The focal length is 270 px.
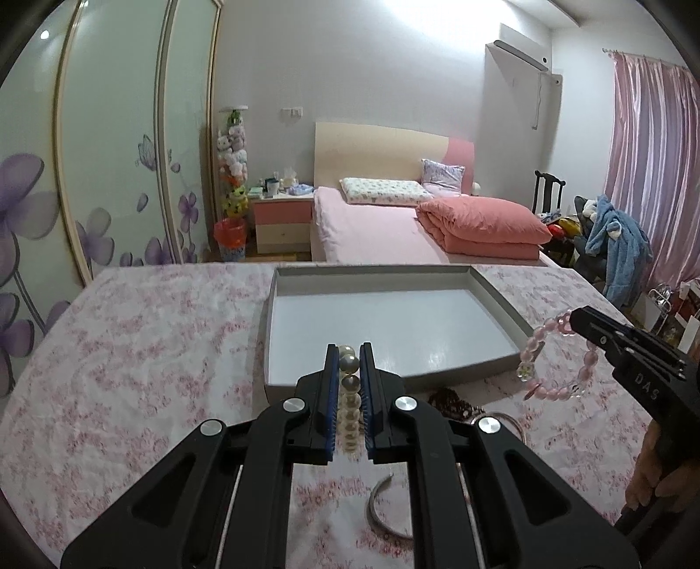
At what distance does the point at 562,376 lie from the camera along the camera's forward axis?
0.259m

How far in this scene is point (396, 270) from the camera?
0.412 m

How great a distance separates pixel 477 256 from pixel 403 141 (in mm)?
1298

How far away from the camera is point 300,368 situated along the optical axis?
267 millimetres

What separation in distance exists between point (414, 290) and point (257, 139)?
2054 millimetres

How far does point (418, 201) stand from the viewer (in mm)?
1855

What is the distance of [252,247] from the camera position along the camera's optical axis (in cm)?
208.5

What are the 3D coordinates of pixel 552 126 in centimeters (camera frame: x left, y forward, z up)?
(-234.4, 202.3, 181.3)

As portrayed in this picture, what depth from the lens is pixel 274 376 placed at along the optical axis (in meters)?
0.254

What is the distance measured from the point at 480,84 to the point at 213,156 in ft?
8.181

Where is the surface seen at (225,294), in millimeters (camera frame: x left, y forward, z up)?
(180, 367, -15)

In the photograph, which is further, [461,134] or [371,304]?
[461,134]

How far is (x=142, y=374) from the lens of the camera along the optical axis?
0.224m

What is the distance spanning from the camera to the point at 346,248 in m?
1.241

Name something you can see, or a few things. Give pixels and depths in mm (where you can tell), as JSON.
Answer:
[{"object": "thin metal bangle", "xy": [381, 512]}, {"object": "grey shallow tray", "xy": [503, 306], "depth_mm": 350}, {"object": "pearl bracelet", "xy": [350, 394]}]

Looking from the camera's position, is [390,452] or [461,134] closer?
[390,452]

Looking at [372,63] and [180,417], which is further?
[372,63]

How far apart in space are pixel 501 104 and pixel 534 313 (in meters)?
2.697
